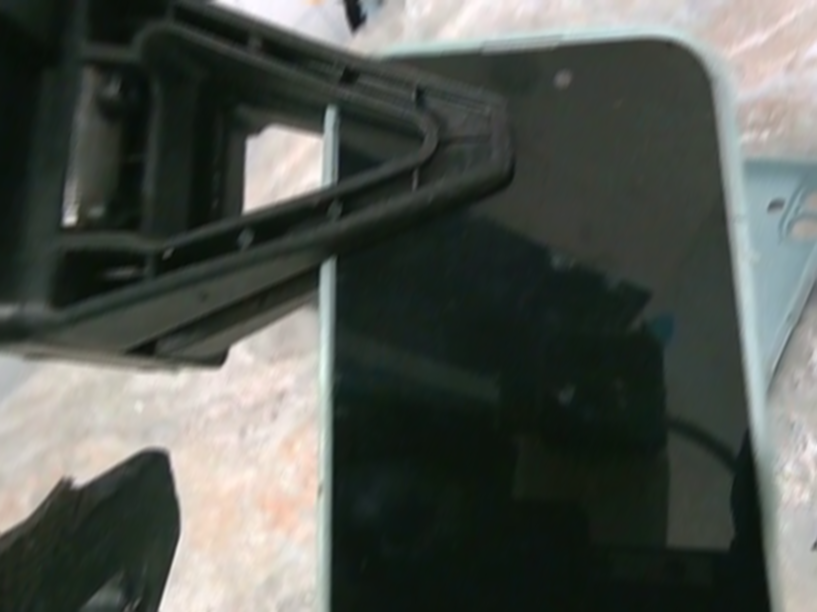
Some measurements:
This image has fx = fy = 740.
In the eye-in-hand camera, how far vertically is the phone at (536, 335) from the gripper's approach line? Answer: Up 0.1 inches.
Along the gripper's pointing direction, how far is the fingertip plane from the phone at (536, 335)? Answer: 1.2 inches.
